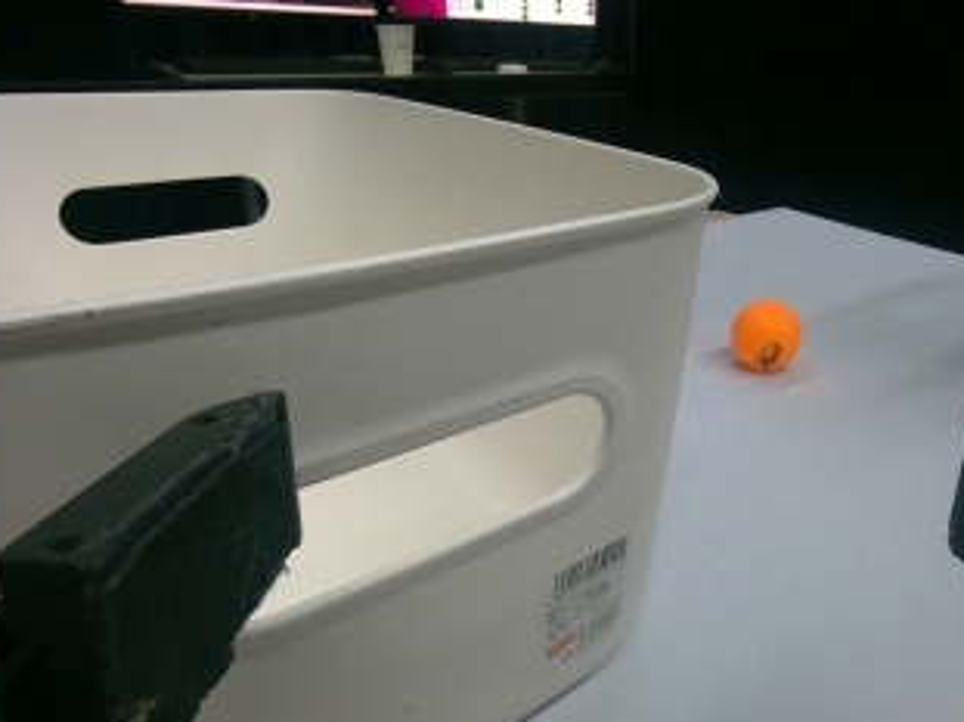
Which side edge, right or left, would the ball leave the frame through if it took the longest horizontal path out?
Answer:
Left.
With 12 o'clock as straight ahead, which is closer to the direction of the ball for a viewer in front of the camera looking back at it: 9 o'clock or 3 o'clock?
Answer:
9 o'clock.
